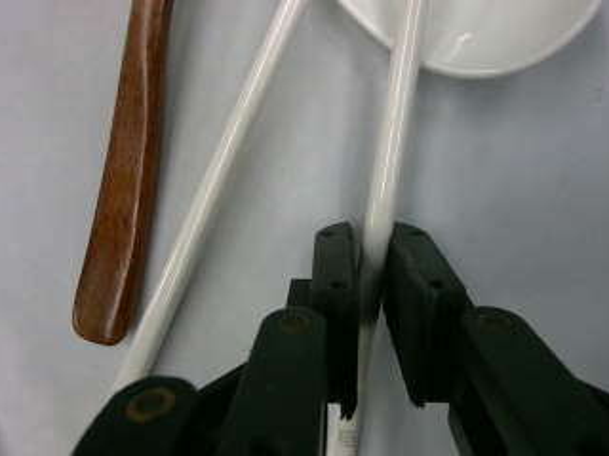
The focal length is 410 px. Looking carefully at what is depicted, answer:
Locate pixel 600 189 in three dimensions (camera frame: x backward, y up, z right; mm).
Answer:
(-96, 10, 73)

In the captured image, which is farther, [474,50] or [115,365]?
[115,365]

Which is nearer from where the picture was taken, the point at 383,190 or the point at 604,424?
the point at 604,424

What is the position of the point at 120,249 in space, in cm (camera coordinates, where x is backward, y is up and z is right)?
(-11.8, -0.6, -5.0)

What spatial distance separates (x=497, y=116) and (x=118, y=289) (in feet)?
0.364

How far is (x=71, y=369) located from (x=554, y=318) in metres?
0.142

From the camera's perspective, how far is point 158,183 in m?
0.118

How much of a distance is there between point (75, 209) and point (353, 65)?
89 millimetres

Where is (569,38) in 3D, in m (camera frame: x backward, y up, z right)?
(-0.075, 0.036, 0.051)

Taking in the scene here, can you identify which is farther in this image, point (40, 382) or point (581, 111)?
point (40, 382)

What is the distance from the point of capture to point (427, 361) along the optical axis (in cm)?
6.8

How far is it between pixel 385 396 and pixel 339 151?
6.9 cm

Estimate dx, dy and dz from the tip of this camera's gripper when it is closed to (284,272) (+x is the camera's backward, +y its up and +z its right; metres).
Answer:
(-0.002, -0.005, -0.023)

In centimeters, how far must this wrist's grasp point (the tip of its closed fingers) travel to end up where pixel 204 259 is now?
4.6

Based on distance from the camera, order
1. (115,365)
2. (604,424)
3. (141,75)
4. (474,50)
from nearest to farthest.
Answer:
(604,424) → (474,50) → (141,75) → (115,365)

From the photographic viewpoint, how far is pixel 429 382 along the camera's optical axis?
0.228ft

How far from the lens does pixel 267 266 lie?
0.116 m

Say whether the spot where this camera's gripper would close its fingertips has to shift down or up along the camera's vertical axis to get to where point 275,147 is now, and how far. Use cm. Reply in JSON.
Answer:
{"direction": "up", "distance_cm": 2.9}

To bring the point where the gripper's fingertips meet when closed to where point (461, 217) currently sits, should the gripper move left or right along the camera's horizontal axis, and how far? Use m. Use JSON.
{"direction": "right", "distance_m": 0.022}

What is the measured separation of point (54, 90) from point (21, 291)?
62 mm

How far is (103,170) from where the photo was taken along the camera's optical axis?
114 mm

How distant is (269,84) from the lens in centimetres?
10.8

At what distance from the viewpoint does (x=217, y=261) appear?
0.118 metres

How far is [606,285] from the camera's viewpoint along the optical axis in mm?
99

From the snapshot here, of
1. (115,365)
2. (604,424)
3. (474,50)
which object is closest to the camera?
(604,424)

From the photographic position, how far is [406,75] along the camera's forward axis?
0.085 metres
